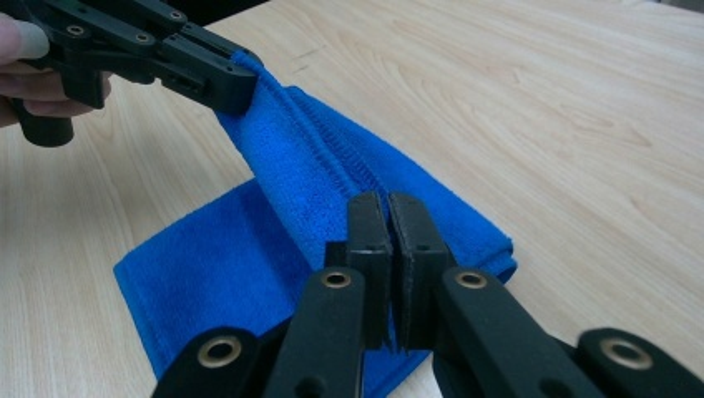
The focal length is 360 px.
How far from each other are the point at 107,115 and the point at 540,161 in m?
0.358

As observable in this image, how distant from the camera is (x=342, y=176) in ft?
0.392

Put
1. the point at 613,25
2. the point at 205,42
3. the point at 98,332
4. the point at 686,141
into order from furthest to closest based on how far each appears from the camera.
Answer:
the point at 613,25 → the point at 686,141 → the point at 98,332 → the point at 205,42

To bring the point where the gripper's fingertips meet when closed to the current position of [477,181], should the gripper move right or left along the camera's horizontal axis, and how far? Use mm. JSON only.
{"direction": "right", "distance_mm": 70}

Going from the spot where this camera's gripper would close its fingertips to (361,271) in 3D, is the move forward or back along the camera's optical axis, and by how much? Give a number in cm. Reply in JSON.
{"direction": "back", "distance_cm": 3.7}

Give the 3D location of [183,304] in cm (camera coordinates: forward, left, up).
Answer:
(17.7, 8.3, -5.2)

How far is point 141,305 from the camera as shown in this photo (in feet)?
0.572

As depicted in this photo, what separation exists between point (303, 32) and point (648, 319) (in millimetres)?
369

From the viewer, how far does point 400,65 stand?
12.52 inches

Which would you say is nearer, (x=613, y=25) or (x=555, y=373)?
(x=555, y=373)

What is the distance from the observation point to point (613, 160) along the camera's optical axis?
223 mm

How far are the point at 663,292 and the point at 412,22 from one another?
0.311m

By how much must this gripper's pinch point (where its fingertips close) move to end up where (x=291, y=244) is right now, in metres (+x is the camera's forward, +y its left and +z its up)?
(0.085, 0.042, -0.019)

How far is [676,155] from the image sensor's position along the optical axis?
0.721ft

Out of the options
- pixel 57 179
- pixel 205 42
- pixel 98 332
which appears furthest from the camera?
pixel 57 179

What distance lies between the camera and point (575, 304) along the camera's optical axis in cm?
17.0

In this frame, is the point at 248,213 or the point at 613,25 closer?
the point at 248,213

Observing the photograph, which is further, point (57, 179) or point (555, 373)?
point (57, 179)

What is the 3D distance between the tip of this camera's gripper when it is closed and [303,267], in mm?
89

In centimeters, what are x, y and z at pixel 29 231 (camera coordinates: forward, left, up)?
(24.5, 22.0, -2.2)

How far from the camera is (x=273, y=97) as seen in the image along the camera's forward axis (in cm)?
16.4

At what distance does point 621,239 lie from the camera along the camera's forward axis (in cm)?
18.9

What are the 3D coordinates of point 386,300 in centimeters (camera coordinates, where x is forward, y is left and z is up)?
(7.6, -0.7, -2.2)

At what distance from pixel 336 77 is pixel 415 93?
0.075 meters

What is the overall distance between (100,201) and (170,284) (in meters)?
0.120

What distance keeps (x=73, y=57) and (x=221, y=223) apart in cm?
10.1

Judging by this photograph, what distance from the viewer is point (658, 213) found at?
0.196 m
